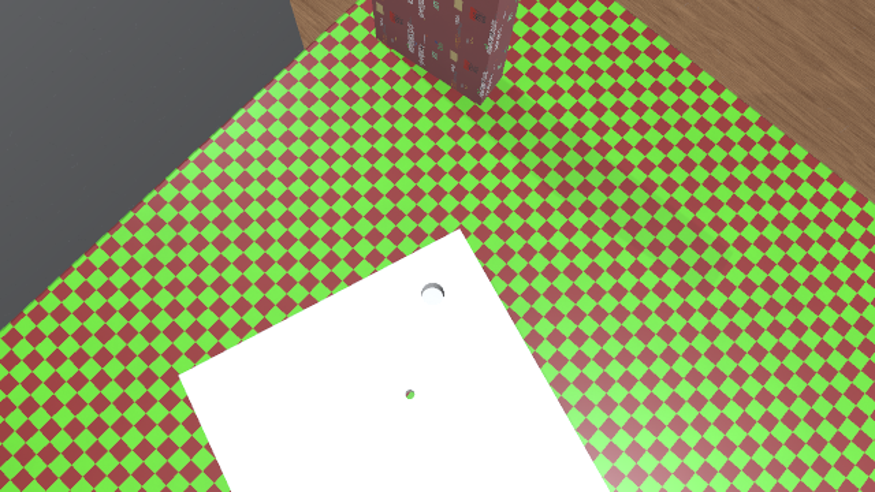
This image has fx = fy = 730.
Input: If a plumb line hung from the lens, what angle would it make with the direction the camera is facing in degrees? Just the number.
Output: 14
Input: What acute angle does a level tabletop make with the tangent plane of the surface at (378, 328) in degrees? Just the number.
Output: 0
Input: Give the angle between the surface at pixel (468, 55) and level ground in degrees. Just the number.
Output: 90
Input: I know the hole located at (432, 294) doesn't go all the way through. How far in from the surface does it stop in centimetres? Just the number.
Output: 1.5
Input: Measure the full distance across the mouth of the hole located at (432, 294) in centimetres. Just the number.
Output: 1.3
